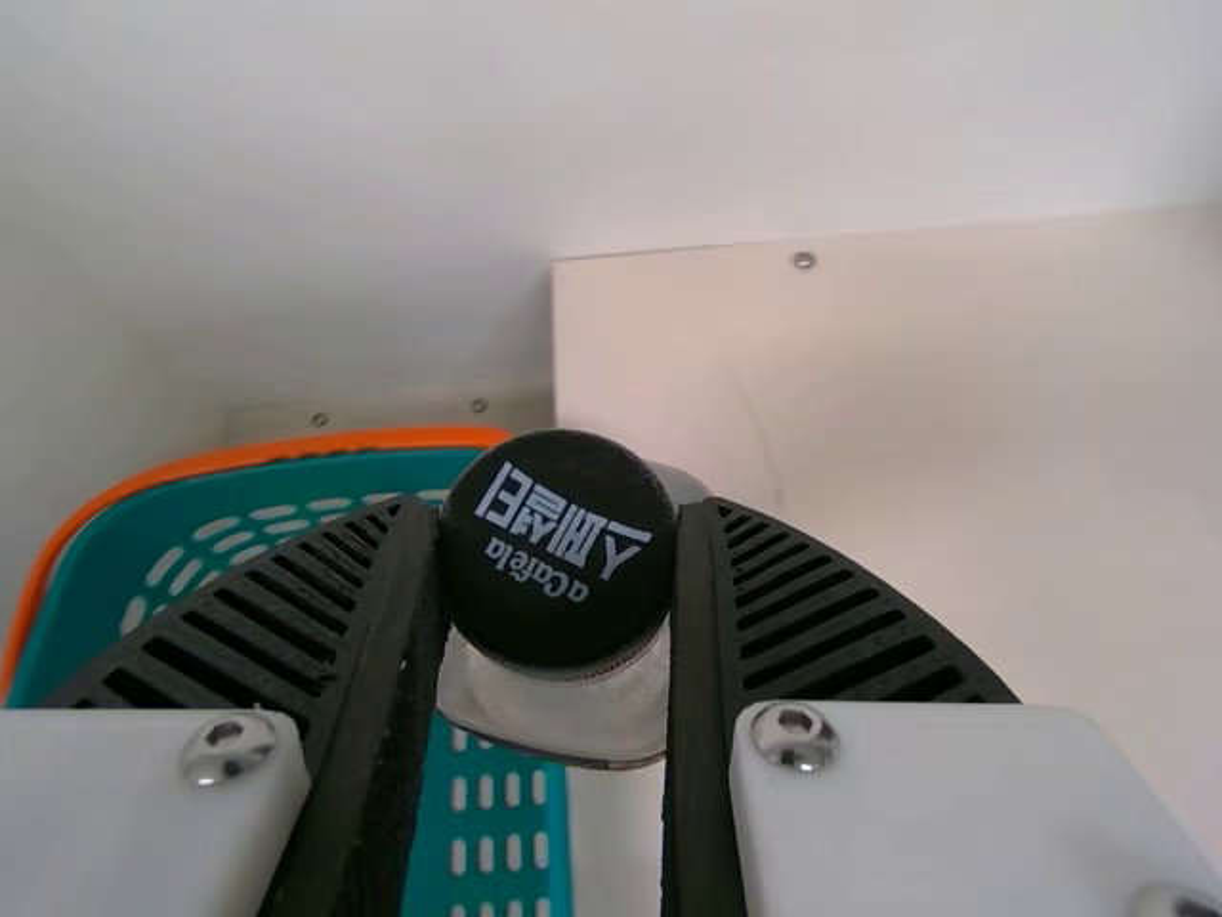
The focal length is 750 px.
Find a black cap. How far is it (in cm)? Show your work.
Position in the image: (558, 530)
Endpoints: (558, 430), (558, 673)
Size in the image = 673 - 430 = 243 px
Real size ≈ 3.9 cm
Distance from the camera = focal length * real size / size in the image = 750 * 3.9 / 243 = 12.0 cm
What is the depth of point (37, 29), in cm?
36.3
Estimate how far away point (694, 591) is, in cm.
10.1
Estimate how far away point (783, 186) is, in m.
0.470
